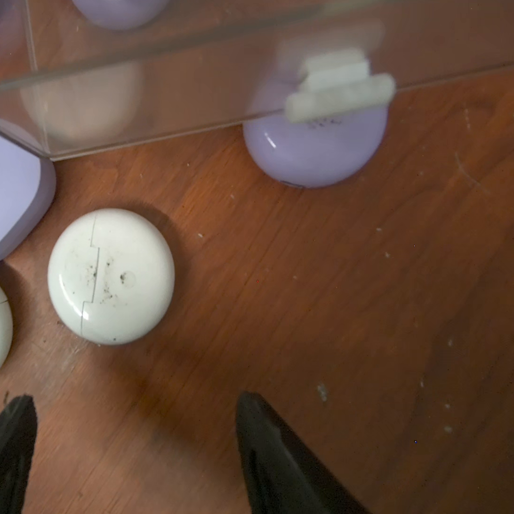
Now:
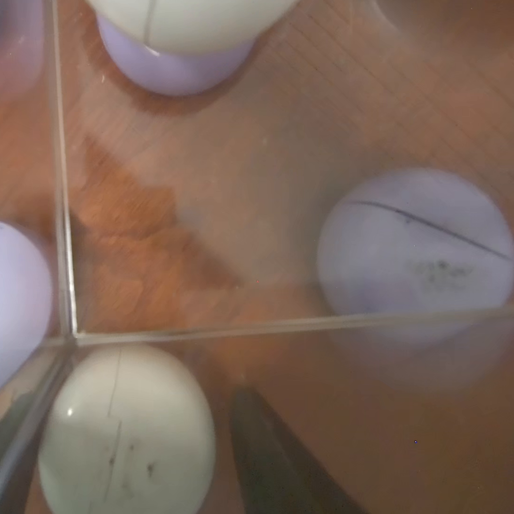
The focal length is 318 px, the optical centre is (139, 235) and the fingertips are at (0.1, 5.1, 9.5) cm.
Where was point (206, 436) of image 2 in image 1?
[166, 262]
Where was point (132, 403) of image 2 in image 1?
[107, 236]
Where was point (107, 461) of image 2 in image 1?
[92, 274]
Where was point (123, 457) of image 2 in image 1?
[102, 271]
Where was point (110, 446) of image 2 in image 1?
[93, 265]
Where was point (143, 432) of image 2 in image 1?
[115, 253]
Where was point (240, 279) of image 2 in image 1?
[190, 158]
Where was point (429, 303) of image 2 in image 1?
[321, 142]
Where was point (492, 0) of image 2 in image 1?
out of view
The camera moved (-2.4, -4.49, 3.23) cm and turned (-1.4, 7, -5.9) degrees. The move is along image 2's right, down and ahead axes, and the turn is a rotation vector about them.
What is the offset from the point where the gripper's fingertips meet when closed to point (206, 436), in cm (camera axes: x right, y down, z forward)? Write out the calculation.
Same point in image 1: (166, 262)
Lens distortion: small
With the camera's turn undone = (166, 262) rotated by (1.4, -7, 5.9) degrees = (125, 255)
Shift in y = 255 - 436 = -181 px
Pixels from centre = 255 - 235 = 20 px
Depth = (focal length * move down - pixels from centre * move ahead) / shift = (318 * (-4.49) - 20 * 3.23) / (-181) = (-1427.82 - 64.6) / (-181) = -1492.42 / (-181) = 8.2 cm
Right of the camera: about 1.8 cm
Down from the camera: about 4.9 cm
Offset = (right, down, depth) - fingertips = (1.8, 4.9, 8.2) - (0.1, 5.1, 9.5) = (1.7, -0.2, -1.3) cm
Between the fingers? yes
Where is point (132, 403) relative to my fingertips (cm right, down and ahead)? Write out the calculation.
Same point in image 1: (107, 236)
Lens distortion: small
With the camera's turn undone = (107, 236) rotated by (1.4, -7, 5.9) degrees = (68, 223)
Shift in y = 223 - 403 = -180 px
Pixels from centre = 223 - 235 = -12 px
Depth = (focal length * move down - pixels from centre * move ahead) / shift = (318 * (-4.49) - (-12) * 3.23) / (-180) = (-1427.82 - (-38.76)) / (-180) = -1389.06 / (-180) = 7.7 cm
Right of the camera: about -0.1 cm
Down from the camera: about 3.8 cm
Offset = (right, down, depth) - fingertips = (-0.1, 3.8, 7.7) - (0.1, 5.1, 9.5) = (-0.2, -1.3, -1.8) cm
Between the fingers? no
